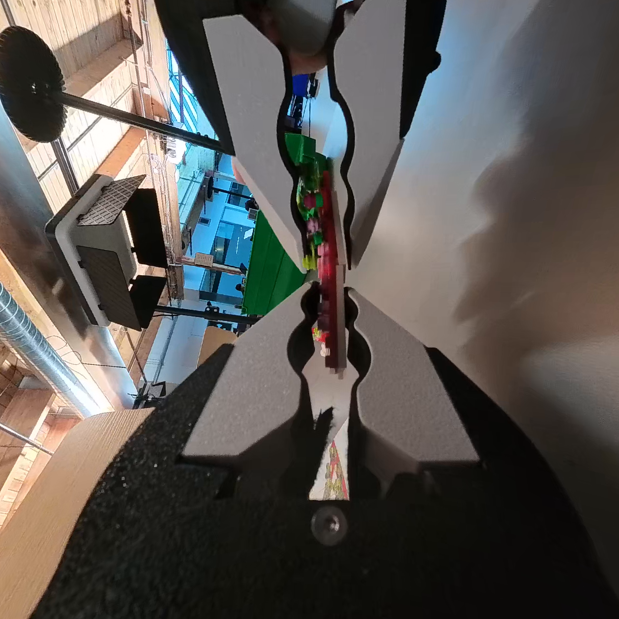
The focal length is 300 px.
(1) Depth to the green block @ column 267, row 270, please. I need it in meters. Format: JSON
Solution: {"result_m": 0.529}
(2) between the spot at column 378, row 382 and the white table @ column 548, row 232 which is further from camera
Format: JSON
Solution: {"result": "white table @ column 548, row 232"}
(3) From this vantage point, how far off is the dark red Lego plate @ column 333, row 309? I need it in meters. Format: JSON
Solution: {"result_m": 0.125}
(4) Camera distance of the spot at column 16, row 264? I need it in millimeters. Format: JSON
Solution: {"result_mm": 2842}
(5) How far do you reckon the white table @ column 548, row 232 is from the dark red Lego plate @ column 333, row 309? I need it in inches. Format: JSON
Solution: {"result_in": 3.3}
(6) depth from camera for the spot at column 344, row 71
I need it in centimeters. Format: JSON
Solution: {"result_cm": 11.0}
